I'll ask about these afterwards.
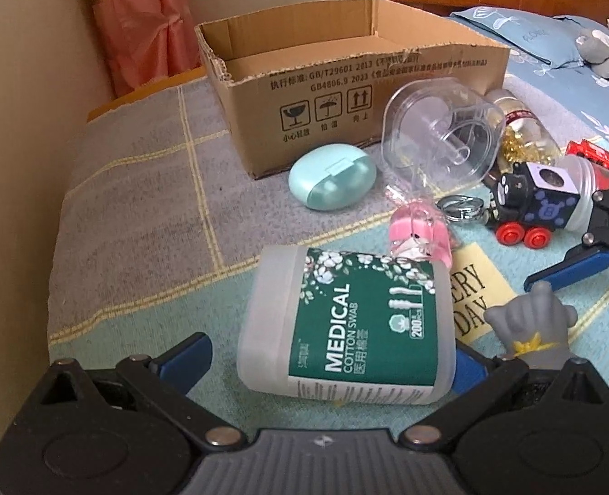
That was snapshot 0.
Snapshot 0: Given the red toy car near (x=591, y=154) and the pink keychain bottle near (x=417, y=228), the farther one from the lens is the red toy car.
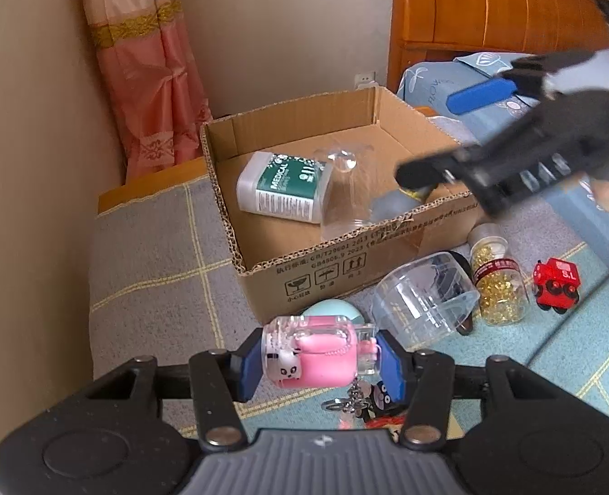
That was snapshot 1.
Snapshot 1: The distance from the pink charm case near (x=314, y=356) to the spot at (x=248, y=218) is 23.1 cm.
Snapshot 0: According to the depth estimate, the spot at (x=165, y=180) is 24.9 cm from the camera.
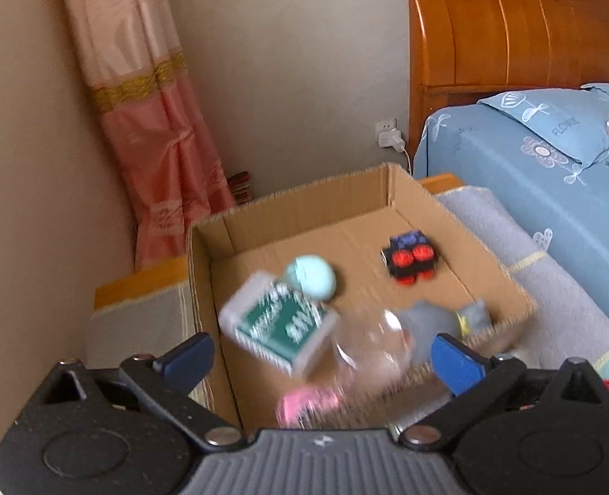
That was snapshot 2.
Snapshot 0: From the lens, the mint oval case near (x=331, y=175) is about 20.8 cm away.
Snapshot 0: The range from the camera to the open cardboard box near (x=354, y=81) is 20.7 cm.
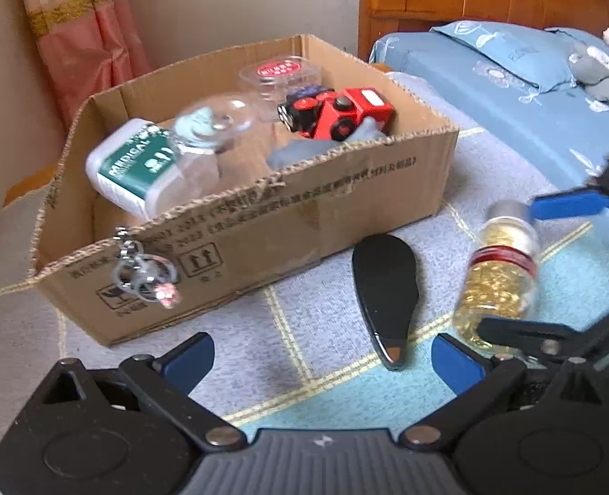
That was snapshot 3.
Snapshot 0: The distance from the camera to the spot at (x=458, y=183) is 22.3 cm.
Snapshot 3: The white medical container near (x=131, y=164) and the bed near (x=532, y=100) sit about 81.7 cm from each other.
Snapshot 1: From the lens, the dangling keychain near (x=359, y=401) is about 23.1 cm away.
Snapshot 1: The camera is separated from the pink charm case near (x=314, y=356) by 13.2 cm.
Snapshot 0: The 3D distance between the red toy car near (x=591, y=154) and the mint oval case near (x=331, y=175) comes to 22.9 cm.
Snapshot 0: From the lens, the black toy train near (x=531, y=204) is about 16.1 cm away.
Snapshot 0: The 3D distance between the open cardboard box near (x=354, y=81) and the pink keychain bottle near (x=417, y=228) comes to 10.9 cm.
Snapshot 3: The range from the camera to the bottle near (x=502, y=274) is 15.5 cm.
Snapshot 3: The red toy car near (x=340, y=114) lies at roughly 21.5 cm from the camera.
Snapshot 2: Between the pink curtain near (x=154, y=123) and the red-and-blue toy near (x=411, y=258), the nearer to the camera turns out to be the red-and-blue toy.
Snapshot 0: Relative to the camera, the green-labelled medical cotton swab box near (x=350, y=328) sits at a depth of 12.2 cm.
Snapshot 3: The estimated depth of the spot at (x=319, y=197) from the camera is 17.1 cm.
